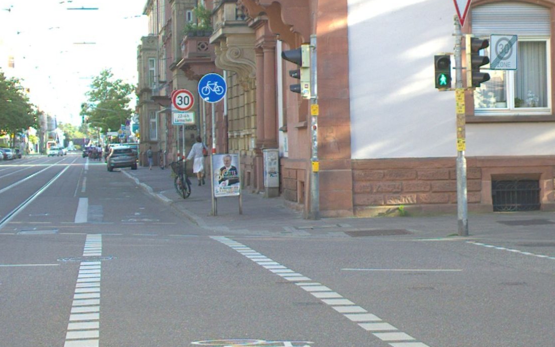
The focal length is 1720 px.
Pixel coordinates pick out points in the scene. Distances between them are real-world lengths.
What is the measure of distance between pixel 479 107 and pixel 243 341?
51.1 ft

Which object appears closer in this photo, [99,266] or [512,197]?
[99,266]

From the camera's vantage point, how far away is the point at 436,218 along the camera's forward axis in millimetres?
31705

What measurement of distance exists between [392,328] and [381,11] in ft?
64.8

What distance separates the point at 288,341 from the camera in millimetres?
12915

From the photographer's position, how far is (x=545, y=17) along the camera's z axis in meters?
33.5

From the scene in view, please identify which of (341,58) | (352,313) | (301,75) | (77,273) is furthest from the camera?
(301,75)

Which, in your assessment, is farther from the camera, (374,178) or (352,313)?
(374,178)

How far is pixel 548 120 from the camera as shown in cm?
3325

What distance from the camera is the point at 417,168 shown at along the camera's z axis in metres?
33.0

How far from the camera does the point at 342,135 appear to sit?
32.8 m

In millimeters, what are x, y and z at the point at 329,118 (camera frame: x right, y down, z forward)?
(978, -1033, 32464)

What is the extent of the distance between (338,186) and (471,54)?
3668mm

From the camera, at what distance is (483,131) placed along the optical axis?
3312 centimetres

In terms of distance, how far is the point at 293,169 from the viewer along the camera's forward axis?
44.1 metres

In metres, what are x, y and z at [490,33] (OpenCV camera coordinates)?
(4.17, -2.72, 33.45)

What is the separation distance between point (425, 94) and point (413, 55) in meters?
0.77

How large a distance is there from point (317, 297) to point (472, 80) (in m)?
12.1

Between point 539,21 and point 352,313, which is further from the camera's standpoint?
point 539,21

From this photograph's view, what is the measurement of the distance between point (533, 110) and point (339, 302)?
18547 millimetres

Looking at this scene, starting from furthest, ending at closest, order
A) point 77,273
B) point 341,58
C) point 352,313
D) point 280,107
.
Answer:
point 280,107 > point 341,58 > point 77,273 > point 352,313

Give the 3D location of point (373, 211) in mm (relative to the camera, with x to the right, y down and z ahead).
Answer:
(1835, 720, 32895)

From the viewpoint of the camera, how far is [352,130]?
32.8 meters
